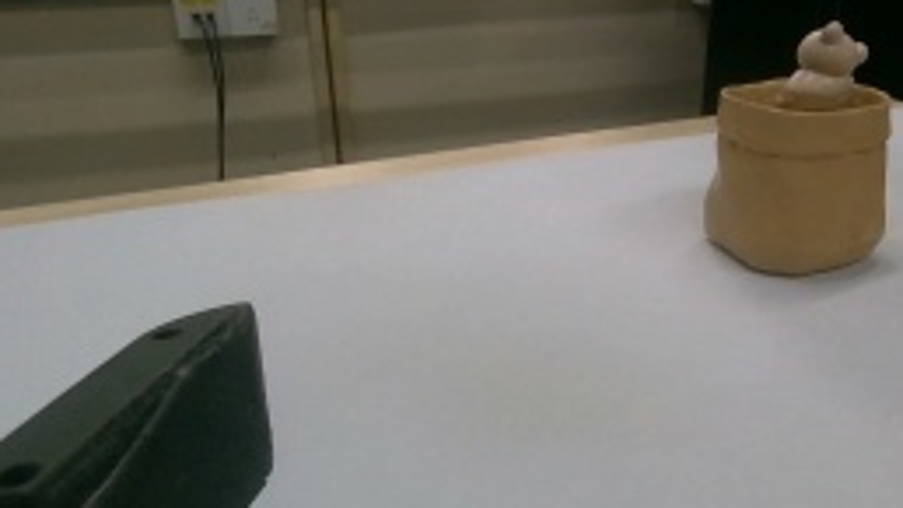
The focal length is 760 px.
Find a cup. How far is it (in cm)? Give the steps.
Position in the image: (796, 187)
Edges: (720, 173), (885, 184)
Size in the image = √((885 − 720)² + (184 − 173)²) = 165 px
Physical size ≈ 7.4 cm
Depth = focal length × physical size / size in the image = 760 × 7.4 / 165 = 34.1 cm
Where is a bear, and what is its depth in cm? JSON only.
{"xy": [824, 61], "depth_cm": 35.6}
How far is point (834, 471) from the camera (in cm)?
23.5
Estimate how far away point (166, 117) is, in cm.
137.6
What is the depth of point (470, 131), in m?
1.641
